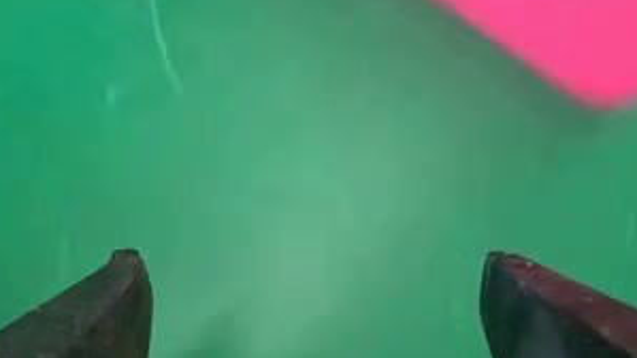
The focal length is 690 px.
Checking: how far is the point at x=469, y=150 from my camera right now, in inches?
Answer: 9.6 inches
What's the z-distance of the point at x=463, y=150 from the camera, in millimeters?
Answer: 243 millimeters
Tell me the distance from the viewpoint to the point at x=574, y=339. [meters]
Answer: 0.084 meters
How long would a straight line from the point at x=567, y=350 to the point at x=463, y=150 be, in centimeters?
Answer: 16.2 centimeters
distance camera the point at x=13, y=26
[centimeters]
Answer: 20.2 centimeters
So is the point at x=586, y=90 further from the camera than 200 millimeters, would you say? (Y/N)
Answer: Y
